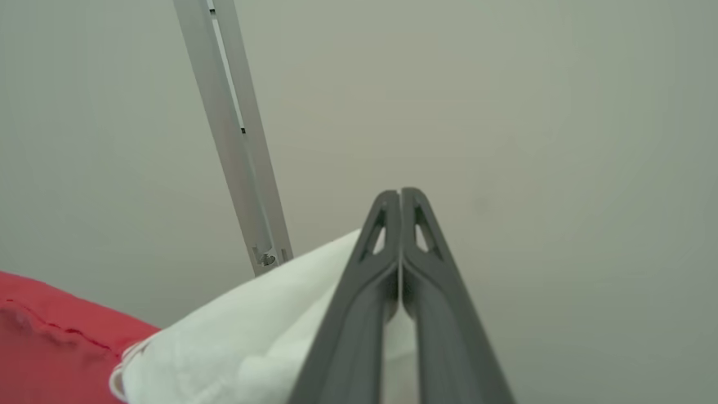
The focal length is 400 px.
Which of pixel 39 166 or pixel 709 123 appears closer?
pixel 709 123

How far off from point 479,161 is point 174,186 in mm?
478

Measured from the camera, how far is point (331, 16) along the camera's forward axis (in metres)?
0.499

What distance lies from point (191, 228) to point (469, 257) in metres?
0.456

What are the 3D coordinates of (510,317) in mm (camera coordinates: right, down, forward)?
(244, 186, 654)

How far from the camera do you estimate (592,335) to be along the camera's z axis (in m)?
0.643

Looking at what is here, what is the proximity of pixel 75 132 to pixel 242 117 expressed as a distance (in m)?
0.291

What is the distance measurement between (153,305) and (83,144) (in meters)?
0.321

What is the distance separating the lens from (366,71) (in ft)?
1.711

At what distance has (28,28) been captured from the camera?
0.591 m

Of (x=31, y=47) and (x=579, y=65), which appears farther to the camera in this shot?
(x=31, y=47)

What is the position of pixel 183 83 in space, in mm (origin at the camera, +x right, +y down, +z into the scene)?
(-253, -171, 582)

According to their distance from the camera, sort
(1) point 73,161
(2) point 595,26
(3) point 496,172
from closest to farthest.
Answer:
(2) point 595,26 < (3) point 496,172 < (1) point 73,161

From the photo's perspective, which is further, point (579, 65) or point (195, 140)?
point (195, 140)

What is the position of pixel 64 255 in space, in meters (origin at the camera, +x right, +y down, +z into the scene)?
(-0.547, 0.099, 0.780)

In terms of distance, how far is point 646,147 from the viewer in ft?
1.619

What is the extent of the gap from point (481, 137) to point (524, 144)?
57mm

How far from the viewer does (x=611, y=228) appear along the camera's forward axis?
555 millimetres

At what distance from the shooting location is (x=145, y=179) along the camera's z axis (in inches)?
26.37

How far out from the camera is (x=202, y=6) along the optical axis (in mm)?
525

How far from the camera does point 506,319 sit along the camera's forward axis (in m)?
0.658

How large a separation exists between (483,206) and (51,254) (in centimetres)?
78.5

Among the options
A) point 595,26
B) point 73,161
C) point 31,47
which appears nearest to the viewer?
point 595,26
